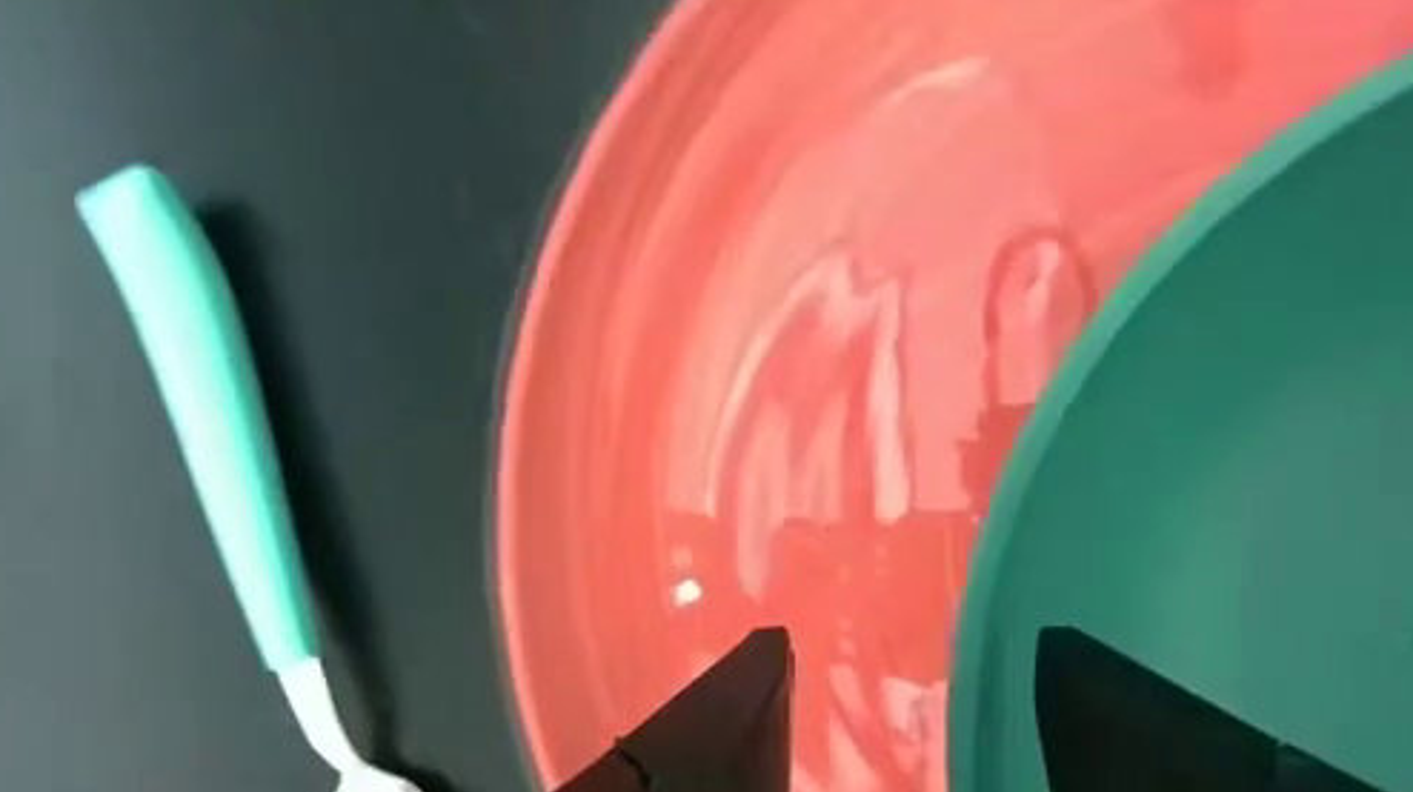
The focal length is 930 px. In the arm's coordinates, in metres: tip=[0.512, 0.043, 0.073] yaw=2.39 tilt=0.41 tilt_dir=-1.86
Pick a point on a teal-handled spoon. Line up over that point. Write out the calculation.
Teal-handled spoon: pixel (201, 393)
Where the gripper would land: (952, 628)
Gap right in the picture: about -0.148 m
Gap up in the picture: about 0.045 m
Picture right, in the arm's axes = (cos(yaw), sin(yaw)) = (cos(2.39), sin(2.39)) = (-0.731, 0.683)
Picture up, in the arm's axes = (-sin(yaw), cos(yaw)) = (-0.683, -0.731)
Move = gap right * picture right + gap up * picture up = -0.148 * (-0.731, 0.683) + 0.045 * (-0.683, -0.731) = (0.077, -0.134) m
Target = tip + move = (0.512, 0.043) + (0.077, -0.134) = (0.589, -0.091) m
Length of the move = sqrt(0.077^2 + (-0.134)^2) = 0.155 m
Lined up to begin with (within 0.02 m)? 0.155 >= 0.02, so no
